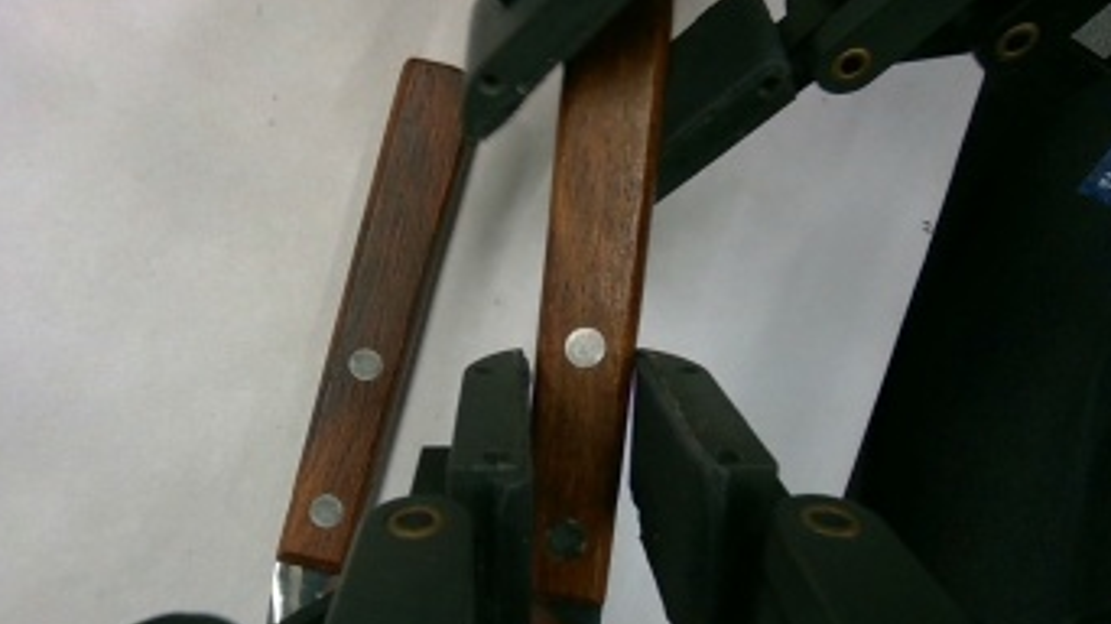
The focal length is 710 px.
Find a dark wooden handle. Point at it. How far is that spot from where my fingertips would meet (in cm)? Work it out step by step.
Where the fingertips would meet: at (582, 408), depth ≈ 11.4 cm
Dark wooden handle: at (423, 151), depth ≈ 13.6 cm
Ahead = object depth − fingertip depth = 13.6 − 11.4 = 2.2 cm
Right of the fingertips ≈ -2.9 cm
Down from the fingertips ≈ -4.8 cm
Distance = √(ahead² + right² + down²) = √(2.2² + (-2.9)² + (-4.8)²) = 6.0 cm
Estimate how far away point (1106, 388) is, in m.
0.19
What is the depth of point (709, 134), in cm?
11.1
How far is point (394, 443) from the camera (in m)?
0.14
